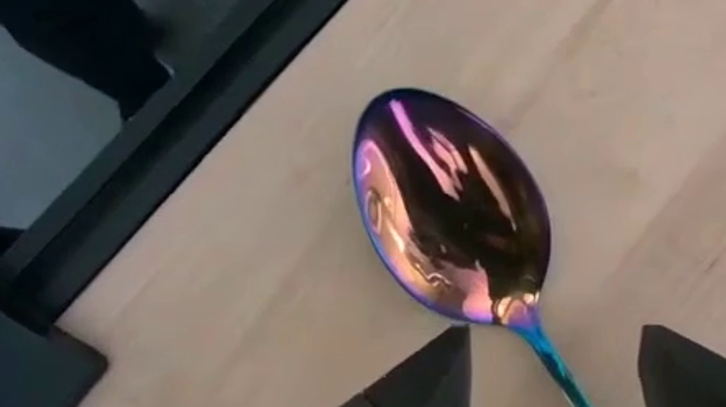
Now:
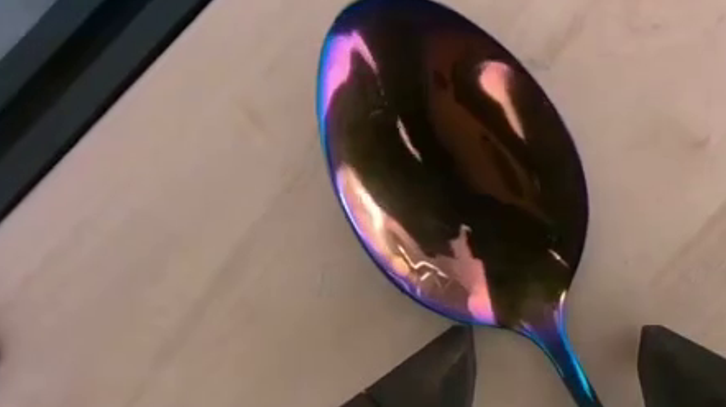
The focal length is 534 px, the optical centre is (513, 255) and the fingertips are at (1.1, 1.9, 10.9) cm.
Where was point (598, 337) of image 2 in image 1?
[567, 326]
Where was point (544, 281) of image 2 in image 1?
[523, 287]
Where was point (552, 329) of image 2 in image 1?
[532, 322]
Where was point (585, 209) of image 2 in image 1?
[551, 229]
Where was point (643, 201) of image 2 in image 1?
[592, 220]
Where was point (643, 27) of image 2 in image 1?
[582, 95]
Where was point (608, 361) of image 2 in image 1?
[576, 344]
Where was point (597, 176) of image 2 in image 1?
[558, 205]
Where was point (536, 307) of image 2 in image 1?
[518, 306]
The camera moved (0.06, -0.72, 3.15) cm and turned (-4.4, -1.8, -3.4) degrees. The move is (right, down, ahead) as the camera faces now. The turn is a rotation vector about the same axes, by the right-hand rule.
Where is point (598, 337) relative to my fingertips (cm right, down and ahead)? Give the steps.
Same point in image 1: (567, 326)
Lens distortion: small
With the camera's turn undone = (567, 326) rotated by (4.4, 1.8, 3.4) degrees = (580, 288)
Shift in y = 288 − 337 = -49 px
Pixels from centre = 288 − 255 = 33 px
Depth = (focal length × move down − pixels from centre × move ahead) / shift = (534 × (-0.72) − 33 × 3.15) / (-49) = (-384.48 − 103.95) / (-49) = -488.43 / (-49) = 10.0 cm
Right of the camera = (x − centre x) × depth / focal length = (598 − 513) × 10.0 / 534 = 1.6 cm
Down from the camera = (y − centre y) × depth / focal length = (337 − 255) × 10.0 / 534 = 1.5 cm
Offset = (right, down, depth) − fingertips = (1.6, 1.5, 10.0) − (1.1, 1.9, 10.9) = (0.5, -0.4, -0.9) cm
Between the fingers? yes
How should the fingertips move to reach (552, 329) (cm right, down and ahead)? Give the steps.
Same point in image 1: (532, 322)
Lens distortion: small
With the camera's turn undone = (532, 322) rotated by (4.4, 1.8, 3.4) degrees = (546, 282)
Shift in y = 282 − 329 = -47 px
Pixels from centre = 282 − 255 = 27 px
Depth = (focal length × move down − pixels from centre × move ahead) / shift = (534 × (-0.72) − 27 × 3.15) / (-47) = (-384.48 − 85.05) / (-47) = -469.53 / (-47) = 10.0 cm
Right of the camera = (x − centre x) × depth / focal length = (552 − 513) × 10.0 / 534 = 0.7 cm
Down from the camera = (y − centre y) × depth / focal length = (329 − 255) × 10.0 / 534 = 1.4 cm
Offset = (right, down, depth) − fingertips = (0.7, 1.4, 10.0) − (1.1, 1.9, 10.9) = (-0.4, -0.5, -0.9) cm
Between the fingers? yes
